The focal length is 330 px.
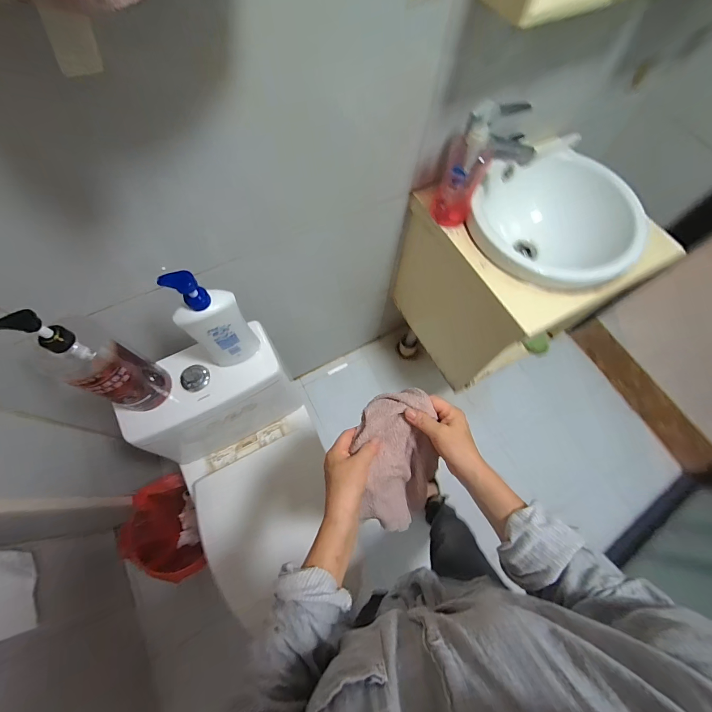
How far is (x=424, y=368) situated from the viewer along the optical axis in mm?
1465

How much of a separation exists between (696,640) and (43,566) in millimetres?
1307

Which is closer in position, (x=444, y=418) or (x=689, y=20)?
(x=444, y=418)

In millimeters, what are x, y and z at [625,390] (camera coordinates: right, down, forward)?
(1232, 158, 1488)

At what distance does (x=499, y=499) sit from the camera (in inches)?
15.24

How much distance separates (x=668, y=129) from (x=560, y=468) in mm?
1221

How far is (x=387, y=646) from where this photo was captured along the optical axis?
0.260 m

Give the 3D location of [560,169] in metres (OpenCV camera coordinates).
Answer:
(0.509, -0.465, 0.812)

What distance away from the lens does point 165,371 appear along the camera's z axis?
0.681 metres

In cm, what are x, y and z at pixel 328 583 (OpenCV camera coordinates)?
(-2.8, 23.4, 33.4)

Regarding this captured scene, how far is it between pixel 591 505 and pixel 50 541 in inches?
71.63

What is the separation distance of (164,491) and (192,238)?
0.805 metres

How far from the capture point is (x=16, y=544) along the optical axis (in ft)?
2.695

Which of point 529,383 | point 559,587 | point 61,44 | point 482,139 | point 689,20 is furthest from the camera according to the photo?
point 529,383

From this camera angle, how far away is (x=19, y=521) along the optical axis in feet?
2.722

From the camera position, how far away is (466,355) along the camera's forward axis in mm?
939

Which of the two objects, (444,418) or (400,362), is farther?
(400,362)

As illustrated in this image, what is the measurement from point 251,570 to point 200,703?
64.8cm

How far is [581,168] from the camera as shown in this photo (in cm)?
78.3

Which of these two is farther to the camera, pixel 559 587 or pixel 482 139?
pixel 482 139

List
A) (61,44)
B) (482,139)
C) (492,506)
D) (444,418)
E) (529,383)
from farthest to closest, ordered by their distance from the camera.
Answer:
(529,383), (482,139), (444,418), (492,506), (61,44)

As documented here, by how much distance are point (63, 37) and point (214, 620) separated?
1395mm

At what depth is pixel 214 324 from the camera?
55.6 centimetres
